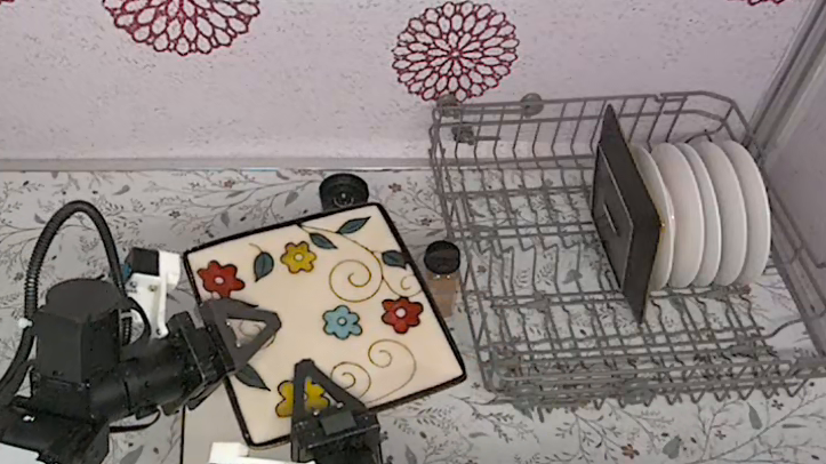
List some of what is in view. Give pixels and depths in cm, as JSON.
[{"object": "salt grinder black lid", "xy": [337, 188], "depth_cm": 104.5}, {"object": "grey wire dish rack", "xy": [547, 318], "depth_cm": 106.2}, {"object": "small amber spice jar", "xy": [442, 257], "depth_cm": 100.1}]
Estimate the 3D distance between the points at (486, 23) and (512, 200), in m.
0.25
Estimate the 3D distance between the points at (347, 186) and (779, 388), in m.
0.56
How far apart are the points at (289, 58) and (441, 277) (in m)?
0.37
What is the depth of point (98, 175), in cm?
122.8
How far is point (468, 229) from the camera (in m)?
1.16
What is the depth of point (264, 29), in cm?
111.7
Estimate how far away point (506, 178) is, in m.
1.23
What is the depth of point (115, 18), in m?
1.10
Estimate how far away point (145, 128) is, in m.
1.23
